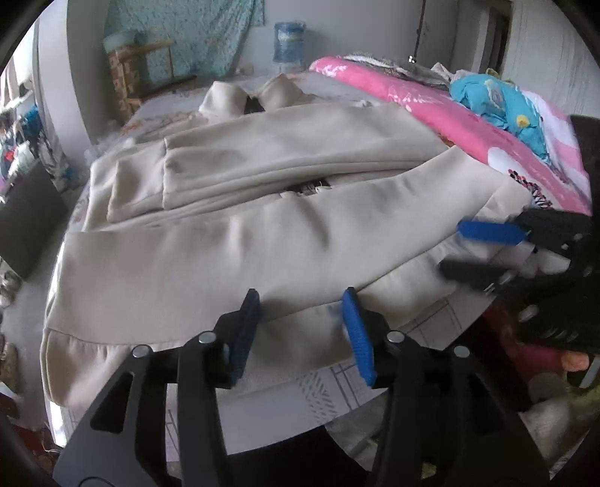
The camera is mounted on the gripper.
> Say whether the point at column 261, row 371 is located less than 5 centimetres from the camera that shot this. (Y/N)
N
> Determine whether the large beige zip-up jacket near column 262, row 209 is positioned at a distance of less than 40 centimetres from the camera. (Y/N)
Y
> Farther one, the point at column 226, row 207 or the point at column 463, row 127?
the point at column 463, row 127
